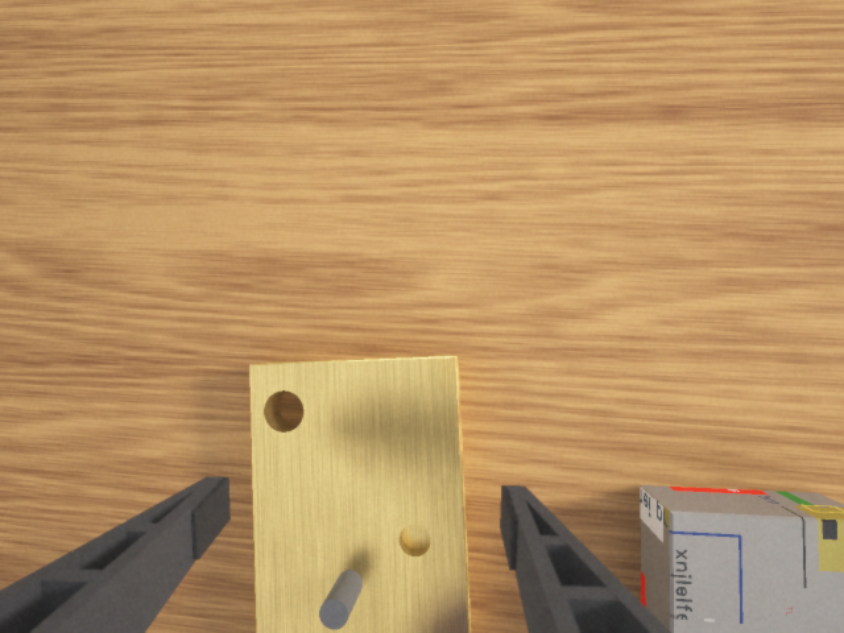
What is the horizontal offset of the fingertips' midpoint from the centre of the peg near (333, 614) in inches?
2 inches.
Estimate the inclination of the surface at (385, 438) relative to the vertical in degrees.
90 deg.
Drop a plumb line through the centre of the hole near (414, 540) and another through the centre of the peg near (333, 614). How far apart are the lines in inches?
1 inch.
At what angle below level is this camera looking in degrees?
83 deg.
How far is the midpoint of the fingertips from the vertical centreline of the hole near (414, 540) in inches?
1 inch.
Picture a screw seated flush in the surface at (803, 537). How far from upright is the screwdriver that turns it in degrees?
0 deg.
